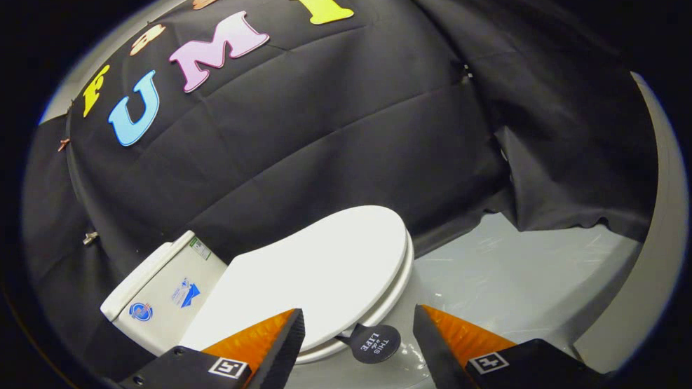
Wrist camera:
Operator: Can you tell how far the spot at pixel (467, 240) is from the camera? Measure in centimeters.
Robot: 68.1 cm
Operator: The spot at pixel (392, 206) and the spot at pixel (467, 240): distance? Measure in centimeters.
Robot: 29.3 cm
Operator: Depth estimate for the spot at pixel (232, 251), please. Measure in centimeters.
Robot: 73.0 cm
Operator: what depth is the spot at pixel (464, 130) at
Measure in centimeters.
Robot: 71.4 cm
Operator: For this image, determine the depth of the spot at pixel (532, 219). Measure in centimeters.
Robot: 57.1 cm
